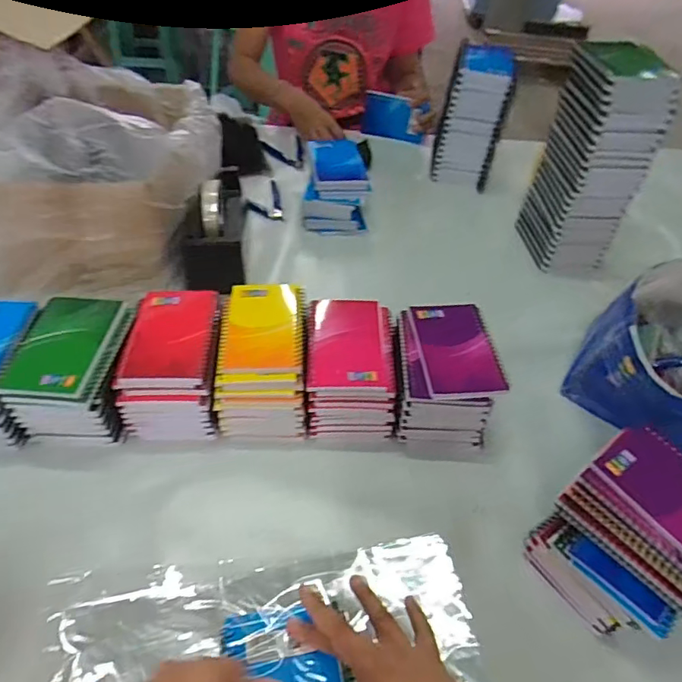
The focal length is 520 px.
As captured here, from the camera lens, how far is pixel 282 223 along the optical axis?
34.62 inches

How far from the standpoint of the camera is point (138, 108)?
0.825 metres

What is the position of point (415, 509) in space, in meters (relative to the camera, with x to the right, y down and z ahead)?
(0.075, 0.170, 0.531)

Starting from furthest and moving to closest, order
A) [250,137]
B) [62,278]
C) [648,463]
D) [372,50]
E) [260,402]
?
[372,50]
[250,137]
[62,278]
[260,402]
[648,463]

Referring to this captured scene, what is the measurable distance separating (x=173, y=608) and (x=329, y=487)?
0.590 feet

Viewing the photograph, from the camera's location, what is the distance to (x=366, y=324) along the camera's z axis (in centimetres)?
59.6

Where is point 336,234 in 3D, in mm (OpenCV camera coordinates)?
(-7, -175, 861)

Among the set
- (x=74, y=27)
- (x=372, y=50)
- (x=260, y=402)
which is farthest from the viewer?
(x=372, y=50)

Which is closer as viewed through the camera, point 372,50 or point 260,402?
point 260,402

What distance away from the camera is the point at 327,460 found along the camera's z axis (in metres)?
0.566

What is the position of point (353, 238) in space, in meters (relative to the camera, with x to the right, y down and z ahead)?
(0.021, -0.170, 0.863)

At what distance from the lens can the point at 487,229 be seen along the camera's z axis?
931 mm

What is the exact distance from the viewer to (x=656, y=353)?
63.6 centimetres

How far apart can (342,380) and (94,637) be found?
305 millimetres

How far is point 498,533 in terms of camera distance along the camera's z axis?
1.665 ft

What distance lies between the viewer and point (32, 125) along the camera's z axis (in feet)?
2.048

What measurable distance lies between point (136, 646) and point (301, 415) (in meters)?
0.244

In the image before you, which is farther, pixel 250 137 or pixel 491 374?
pixel 250 137

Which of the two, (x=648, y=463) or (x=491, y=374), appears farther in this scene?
(x=491, y=374)

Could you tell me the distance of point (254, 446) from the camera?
574 mm

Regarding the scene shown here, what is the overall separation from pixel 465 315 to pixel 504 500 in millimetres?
205

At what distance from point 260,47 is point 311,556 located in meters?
1.196

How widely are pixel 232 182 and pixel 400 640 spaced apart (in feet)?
2.177
